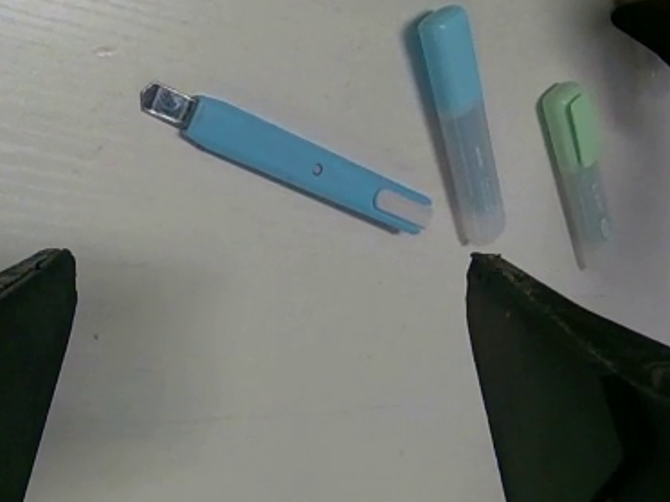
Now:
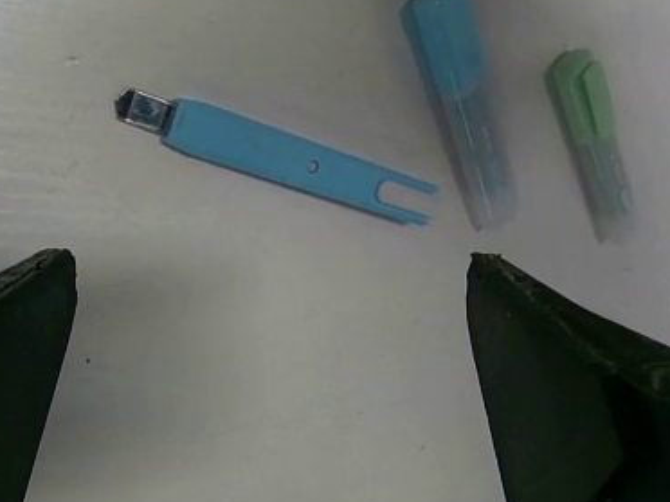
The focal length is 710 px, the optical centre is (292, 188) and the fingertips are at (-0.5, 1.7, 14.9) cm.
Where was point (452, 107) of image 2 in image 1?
[449, 125]
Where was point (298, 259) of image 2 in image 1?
[297, 259]
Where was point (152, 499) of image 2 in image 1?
[140, 489]
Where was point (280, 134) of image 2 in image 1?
[289, 136]
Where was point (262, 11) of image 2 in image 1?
[281, 21]
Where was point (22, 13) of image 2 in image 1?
[64, 4]
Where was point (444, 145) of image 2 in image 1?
[439, 160]
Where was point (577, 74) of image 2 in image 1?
[565, 106]
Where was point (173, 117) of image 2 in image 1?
[194, 112]
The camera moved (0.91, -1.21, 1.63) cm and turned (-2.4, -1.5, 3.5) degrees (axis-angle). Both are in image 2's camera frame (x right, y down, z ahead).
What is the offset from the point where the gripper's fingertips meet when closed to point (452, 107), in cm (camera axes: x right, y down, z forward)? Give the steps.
Same point in image 1: (449, 125)
Lens distortion: small
With the camera's turn undone = (449, 125) rotated by (2.4, 1.5, -3.5) degrees = (464, 84)
Shift in y = 84 − 107 = -23 px
Pixels from centre = 84 − 188 = -104 px
Depth = (focal length × move down − pixels from centre × move ahead) ÷ shift = (710 × (-1.21) − (-104) × 1.63) ÷ (-23) = (-859.1 − (-169.52)) ÷ (-23) = -689.58 ÷ (-23) = 30.0 cm
Right of the camera = (x − centre x) × depth ÷ focal length = (452 − 292) × 30.0 ÷ 710 = 6.8 cm
Down from the camera = (y − centre y) × depth ÷ focal length = (107 − 188) × 30.0 ÷ 710 = -3.4 cm
Offset = (right, down, depth) − fingertips = (6.8, -3.4, 30.0) − (-0.5, 1.7, 14.9) = (7.3, -5.1, 15.1) cm
Between the fingers? no
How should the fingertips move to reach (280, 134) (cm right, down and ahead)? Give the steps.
Same point in image 1: (289, 136)
Lens distortion: small
With the camera's turn undone = (289, 136) rotated by (2.4, 1.5, -3.5) degrees = (304, 106)
Shift in y = 106 − 134 = -28 px
Pixels from centre = 106 − 188 = -82 px
Depth = (focal length × move down − pixels from centre × move ahead) ÷ shift = (710 × (-1.21) − (-82) × 1.63) ÷ (-28) = (-859.1 − (-133.66)) ÷ (-28) = -725.44 ÷ (-28) = 25.9 cm
Right of the camera = (x − centre x) × depth ÷ focal length = (280 − 292) × 25.9 ÷ 710 = -0.4 cm
Down from the camera = (y − centre y) × depth ÷ focal length = (134 − 188) × 25.9 ÷ 710 = -2.0 cm
Offset = (right, down, depth) − fingertips = (-0.4, -2.0, 25.9) − (-0.5, 1.7, 14.9) = (0.1, -3.7, 11.0) cm
Between the fingers? no
